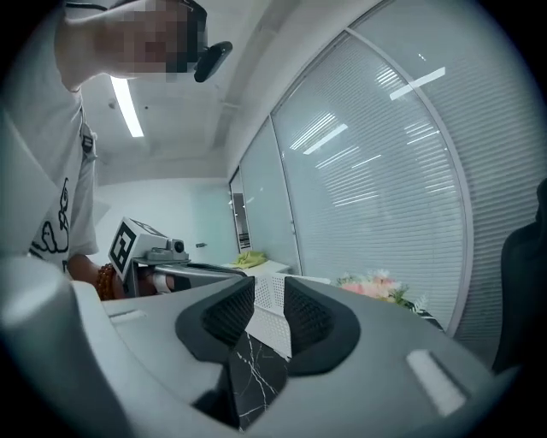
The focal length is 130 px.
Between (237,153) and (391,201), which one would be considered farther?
(237,153)

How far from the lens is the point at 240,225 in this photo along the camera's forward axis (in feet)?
9.51

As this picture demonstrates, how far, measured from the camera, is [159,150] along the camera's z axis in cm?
223.3

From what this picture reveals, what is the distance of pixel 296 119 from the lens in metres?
0.96

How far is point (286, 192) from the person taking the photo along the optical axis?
1153mm

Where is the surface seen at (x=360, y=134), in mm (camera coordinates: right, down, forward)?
(483, -453, 566)

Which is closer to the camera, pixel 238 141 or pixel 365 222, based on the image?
pixel 365 222

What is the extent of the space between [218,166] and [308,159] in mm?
2675

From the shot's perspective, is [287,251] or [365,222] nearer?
[365,222]

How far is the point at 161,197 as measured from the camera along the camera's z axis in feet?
7.21

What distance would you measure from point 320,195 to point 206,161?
2.97 m

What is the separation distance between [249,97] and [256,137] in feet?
2.78

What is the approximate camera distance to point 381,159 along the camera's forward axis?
50.2cm

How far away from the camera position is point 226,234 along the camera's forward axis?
2.77 meters

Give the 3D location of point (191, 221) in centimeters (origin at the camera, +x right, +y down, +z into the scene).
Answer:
(-171.9, 10.0, 244.3)

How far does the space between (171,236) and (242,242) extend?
4.985 ft

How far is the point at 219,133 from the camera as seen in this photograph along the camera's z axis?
2.58m
